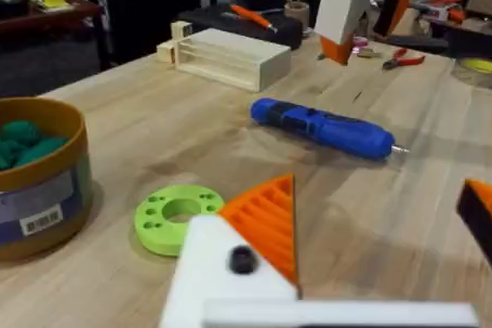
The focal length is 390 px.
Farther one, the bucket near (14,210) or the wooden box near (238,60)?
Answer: The wooden box
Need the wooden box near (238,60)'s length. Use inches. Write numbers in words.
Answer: Eight inches
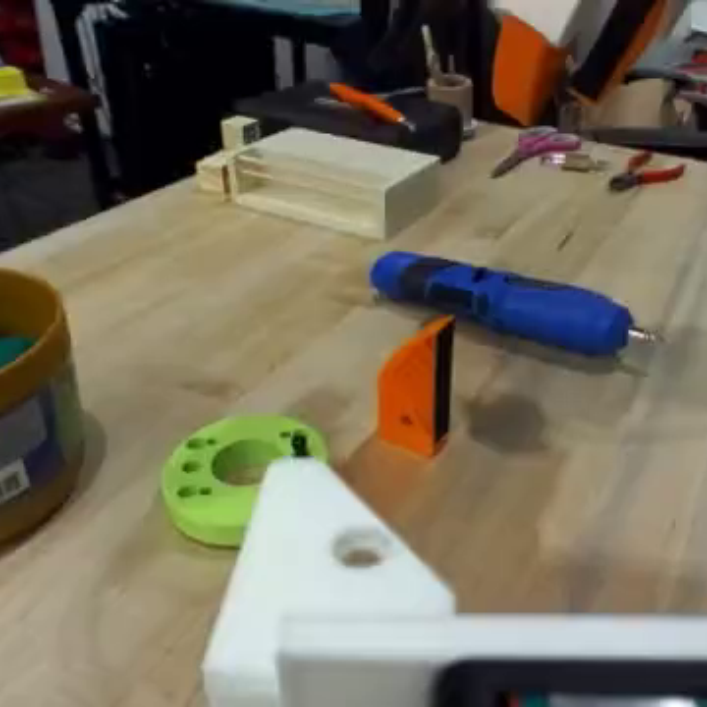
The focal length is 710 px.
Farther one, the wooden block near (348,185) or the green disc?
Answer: The wooden block
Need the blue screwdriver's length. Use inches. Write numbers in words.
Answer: Nine inches
